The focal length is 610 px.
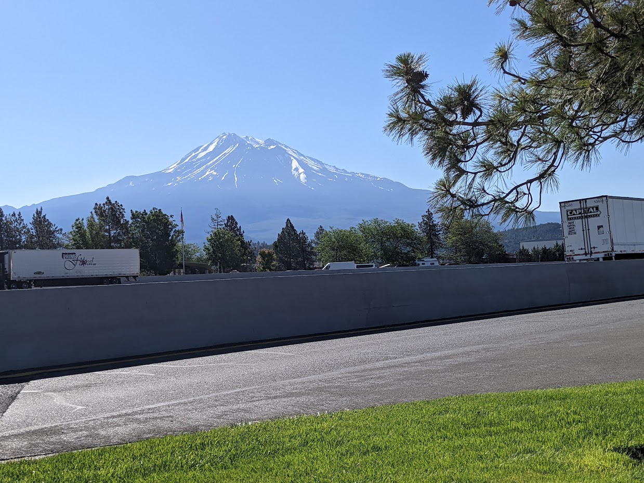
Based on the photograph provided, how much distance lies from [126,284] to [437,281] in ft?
28.8

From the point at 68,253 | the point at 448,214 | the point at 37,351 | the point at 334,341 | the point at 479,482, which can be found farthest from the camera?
the point at 68,253

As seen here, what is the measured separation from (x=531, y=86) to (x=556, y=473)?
3.93 metres

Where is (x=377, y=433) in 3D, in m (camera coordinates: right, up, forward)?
(0.49, -1.70, 5.43)

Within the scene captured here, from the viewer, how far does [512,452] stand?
4.70 metres

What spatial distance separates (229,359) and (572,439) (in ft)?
23.3

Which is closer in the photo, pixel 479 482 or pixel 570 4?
pixel 479 482

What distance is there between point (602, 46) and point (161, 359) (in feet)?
29.2

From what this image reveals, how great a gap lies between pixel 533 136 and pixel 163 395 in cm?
546

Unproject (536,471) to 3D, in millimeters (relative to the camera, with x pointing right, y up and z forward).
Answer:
(1486, -1594, 4234)

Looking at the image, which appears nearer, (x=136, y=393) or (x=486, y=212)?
(x=486, y=212)

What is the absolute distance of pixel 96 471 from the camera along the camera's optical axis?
15.4 feet

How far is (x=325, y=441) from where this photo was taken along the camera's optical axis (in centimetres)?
525

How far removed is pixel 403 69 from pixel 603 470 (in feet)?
14.1

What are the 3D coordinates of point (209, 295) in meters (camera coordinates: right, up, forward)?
(-2.41, -1.16, 13.16)

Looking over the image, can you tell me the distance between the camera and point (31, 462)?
16.5ft

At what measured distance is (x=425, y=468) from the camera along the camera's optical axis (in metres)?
4.41

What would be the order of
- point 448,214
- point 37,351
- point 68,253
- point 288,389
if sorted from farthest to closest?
point 68,253, point 37,351, point 288,389, point 448,214

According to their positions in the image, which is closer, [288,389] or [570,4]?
[570,4]

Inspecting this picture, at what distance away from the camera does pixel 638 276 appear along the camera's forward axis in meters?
23.1

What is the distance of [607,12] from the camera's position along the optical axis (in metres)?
5.46

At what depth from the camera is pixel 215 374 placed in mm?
9398

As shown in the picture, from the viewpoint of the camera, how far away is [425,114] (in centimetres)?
677
